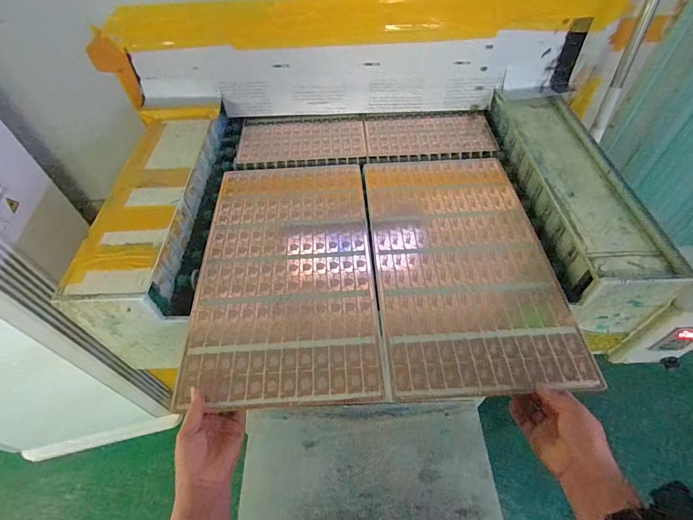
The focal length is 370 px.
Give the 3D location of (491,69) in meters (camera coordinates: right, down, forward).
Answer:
(0.344, -0.451, 0.867)

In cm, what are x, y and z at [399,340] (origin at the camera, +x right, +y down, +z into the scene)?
(8.1, 12.4, 56.2)

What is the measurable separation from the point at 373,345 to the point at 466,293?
0.601 ft

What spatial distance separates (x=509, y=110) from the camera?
829mm

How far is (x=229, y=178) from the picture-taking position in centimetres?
79.9

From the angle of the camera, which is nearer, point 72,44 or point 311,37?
point 311,37

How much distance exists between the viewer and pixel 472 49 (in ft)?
2.725

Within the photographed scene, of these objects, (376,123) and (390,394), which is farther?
(376,123)

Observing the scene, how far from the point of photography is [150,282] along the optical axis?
1.858ft

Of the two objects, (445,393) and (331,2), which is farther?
(331,2)

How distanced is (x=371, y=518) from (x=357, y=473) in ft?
0.309

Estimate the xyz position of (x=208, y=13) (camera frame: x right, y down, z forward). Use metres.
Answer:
(-0.282, -0.506, 0.751)

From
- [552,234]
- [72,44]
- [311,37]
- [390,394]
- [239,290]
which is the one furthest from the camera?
[72,44]

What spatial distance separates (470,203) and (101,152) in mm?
1040

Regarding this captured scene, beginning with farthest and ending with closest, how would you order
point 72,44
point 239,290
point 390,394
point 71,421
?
point 71,421, point 72,44, point 239,290, point 390,394

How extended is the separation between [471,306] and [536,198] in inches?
11.87

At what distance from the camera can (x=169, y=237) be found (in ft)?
2.060

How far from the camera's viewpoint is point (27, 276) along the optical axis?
0.774m

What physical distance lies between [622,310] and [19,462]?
192.8 centimetres

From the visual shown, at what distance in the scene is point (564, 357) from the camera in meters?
0.540

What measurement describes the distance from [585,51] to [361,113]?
539 mm

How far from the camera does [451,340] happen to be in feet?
1.830

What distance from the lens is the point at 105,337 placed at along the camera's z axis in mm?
620
